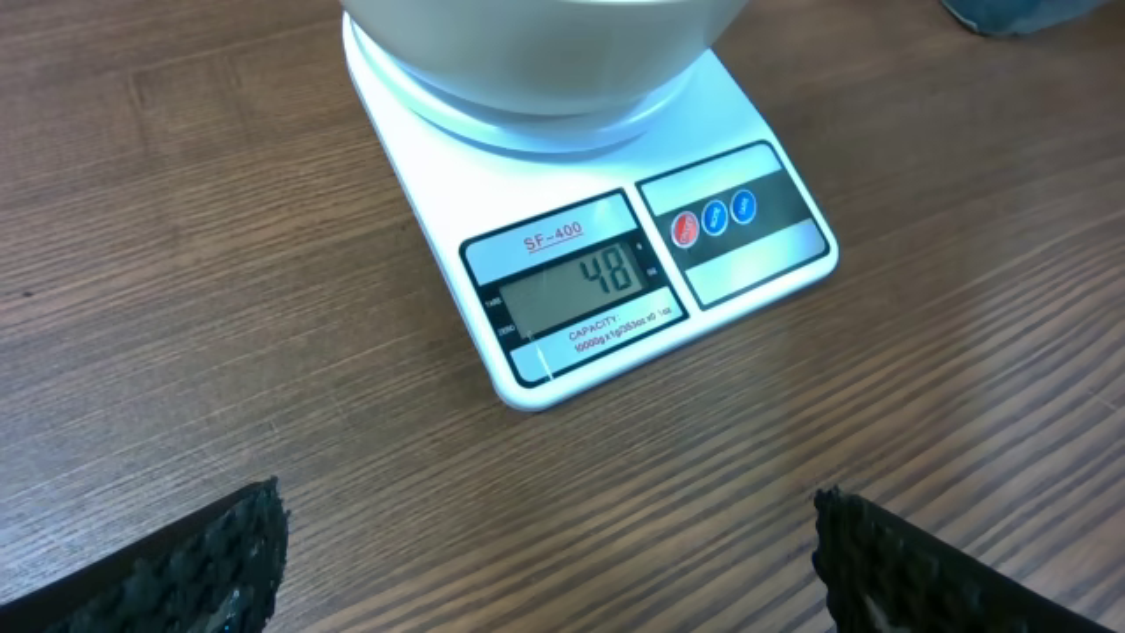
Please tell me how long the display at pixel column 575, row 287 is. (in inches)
2.0
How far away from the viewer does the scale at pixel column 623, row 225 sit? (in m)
0.213
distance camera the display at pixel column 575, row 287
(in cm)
20.2
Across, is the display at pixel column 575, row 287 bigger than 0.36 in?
Yep
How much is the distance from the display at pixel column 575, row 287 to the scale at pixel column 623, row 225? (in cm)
3.2
